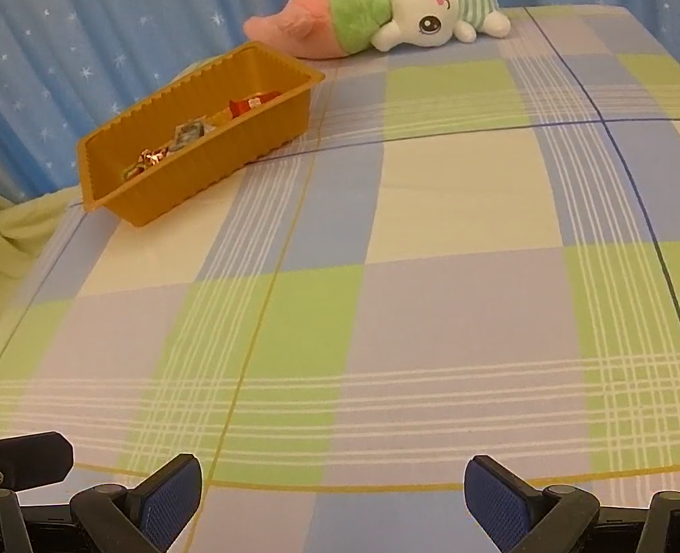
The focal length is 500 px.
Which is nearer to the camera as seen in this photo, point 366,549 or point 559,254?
point 366,549

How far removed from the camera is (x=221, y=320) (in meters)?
0.38

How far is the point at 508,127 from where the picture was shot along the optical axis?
0.46 m

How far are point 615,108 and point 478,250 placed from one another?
0.844ft

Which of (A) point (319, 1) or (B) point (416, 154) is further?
(A) point (319, 1)

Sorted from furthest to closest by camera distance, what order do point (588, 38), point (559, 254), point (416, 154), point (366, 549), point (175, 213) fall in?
point (588, 38) > point (175, 213) > point (416, 154) > point (559, 254) > point (366, 549)

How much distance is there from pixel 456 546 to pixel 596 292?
18.6cm

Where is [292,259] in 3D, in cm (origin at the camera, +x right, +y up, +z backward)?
(-3.8, 1.4, -40.7)

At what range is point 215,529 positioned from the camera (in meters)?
0.26

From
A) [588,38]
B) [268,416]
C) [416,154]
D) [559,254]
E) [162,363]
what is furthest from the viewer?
[588,38]

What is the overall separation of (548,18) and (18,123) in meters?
1.23

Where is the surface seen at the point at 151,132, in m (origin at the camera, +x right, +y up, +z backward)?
(-0.244, 0.194, -0.616)

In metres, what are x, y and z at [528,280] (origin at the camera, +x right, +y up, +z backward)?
(0.127, 0.000, -0.327)

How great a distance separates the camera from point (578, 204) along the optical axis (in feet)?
1.20

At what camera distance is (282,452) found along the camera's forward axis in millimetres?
285

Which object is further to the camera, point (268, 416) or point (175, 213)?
point (175, 213)

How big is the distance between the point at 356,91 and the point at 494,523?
56.9 centimetres

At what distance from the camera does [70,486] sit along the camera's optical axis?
0.30m

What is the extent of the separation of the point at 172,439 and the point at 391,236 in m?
0.22

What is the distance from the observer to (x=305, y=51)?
673mm

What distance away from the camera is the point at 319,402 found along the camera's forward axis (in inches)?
11.96

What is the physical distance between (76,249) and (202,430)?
33.4 cm

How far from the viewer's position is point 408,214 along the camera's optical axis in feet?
1.34
